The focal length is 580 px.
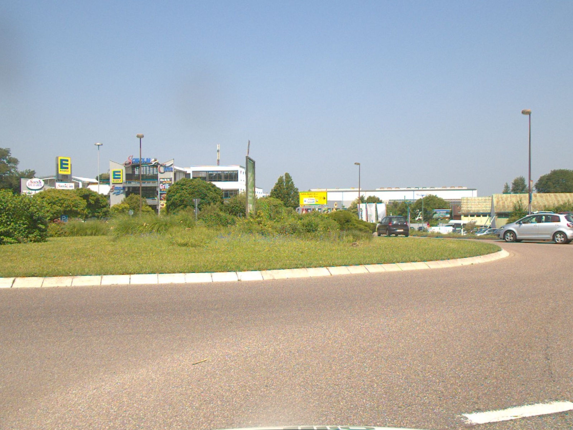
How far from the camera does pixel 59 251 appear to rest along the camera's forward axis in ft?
49.2

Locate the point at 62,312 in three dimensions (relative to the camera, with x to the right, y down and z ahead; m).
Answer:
(-3.14, 1.31, 8.19)

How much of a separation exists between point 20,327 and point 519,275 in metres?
9.85

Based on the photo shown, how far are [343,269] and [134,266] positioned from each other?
4370 mm

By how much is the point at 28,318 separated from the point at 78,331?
45.3 inches

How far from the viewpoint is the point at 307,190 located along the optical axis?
48.5m

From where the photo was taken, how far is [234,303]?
8.70 metres

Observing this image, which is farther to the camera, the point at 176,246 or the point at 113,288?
the point at 176,246

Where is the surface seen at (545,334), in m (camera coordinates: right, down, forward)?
(3.13, 1.38, 6.91)

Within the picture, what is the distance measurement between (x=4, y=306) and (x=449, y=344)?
636 cm

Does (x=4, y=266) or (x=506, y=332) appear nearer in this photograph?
(x=506, y=332)

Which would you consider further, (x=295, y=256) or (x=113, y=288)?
(x=295, y=256)

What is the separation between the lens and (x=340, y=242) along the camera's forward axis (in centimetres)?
1823

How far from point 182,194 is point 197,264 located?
48.0 meters

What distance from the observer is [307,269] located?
12112mm

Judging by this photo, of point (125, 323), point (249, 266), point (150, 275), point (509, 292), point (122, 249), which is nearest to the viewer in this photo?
point (125, 323)

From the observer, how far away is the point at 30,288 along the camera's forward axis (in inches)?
408

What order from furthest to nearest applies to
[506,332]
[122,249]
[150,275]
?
[122,249]
[150,275]
[506,332]

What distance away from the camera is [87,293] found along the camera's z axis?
983cm

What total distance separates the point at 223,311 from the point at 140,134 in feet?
143

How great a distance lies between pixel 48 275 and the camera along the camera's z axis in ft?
35.7

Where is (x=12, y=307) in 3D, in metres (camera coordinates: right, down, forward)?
(-3.98, 1.28, 8.48)

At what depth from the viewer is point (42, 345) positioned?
20.9ft
